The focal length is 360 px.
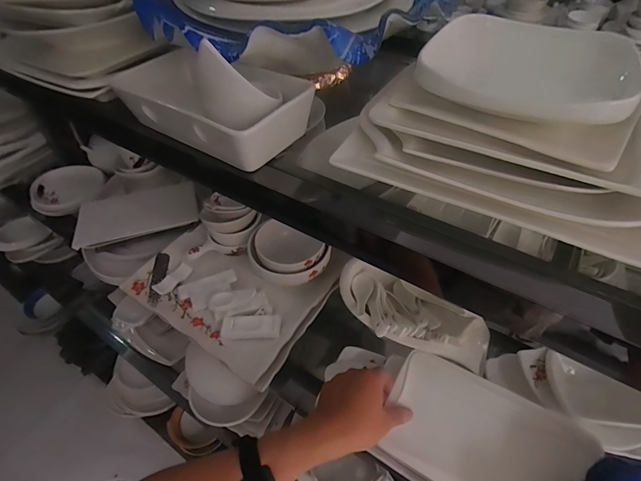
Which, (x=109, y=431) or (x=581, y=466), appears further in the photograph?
(x=109, y=431)

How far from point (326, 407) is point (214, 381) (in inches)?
19.98

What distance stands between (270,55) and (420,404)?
52.0cm

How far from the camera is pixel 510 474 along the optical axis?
464 millimetres

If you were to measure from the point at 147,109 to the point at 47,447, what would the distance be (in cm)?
188.5

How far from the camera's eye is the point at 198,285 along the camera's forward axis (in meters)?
0.677

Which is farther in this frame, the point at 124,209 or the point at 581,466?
the point at 124,209

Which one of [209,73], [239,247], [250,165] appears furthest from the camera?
[239,247]

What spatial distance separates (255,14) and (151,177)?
0.533 metres

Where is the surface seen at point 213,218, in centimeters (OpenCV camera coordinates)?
(-21.3, -4.4, 70.9)

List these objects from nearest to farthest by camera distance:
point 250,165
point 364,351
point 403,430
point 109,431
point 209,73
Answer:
1. point 209,73
2. point 250,165
3. point 403,430
4. point 364,351
5. point 109,431

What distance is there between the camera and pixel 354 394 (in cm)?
43.4

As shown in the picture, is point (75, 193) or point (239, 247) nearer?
point (239, 247)

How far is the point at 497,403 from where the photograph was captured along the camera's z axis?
49.5cm

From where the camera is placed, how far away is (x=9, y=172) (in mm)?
960

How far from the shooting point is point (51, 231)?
46.67 inches

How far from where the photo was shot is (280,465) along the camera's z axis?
14.86 inches

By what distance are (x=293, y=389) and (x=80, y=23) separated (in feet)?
2.029

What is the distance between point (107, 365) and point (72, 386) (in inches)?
10.81

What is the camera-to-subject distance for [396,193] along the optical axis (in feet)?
2.176

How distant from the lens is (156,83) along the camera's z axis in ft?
1.603

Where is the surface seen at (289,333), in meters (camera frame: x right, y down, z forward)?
(-0.051, 0.156, 0.596)

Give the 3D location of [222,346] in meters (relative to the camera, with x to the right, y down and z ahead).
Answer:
(-0.159, 0.174, 0.581)
